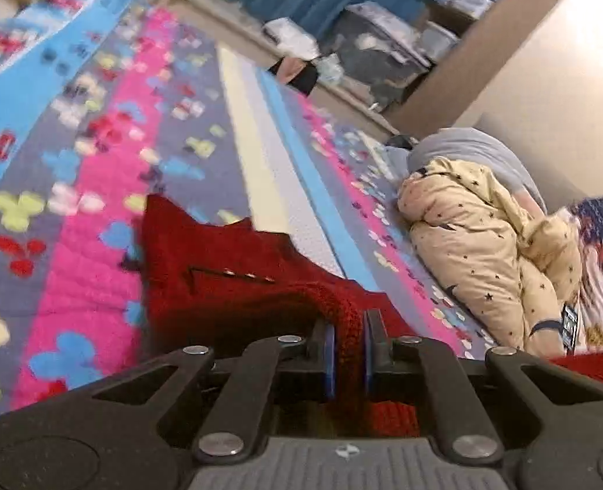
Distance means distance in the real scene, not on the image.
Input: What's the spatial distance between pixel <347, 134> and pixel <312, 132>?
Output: Estimated: 35.0cm.
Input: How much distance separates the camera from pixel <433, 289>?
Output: About 113.6cm.
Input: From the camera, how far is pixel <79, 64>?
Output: Estimated at 75.7cm.
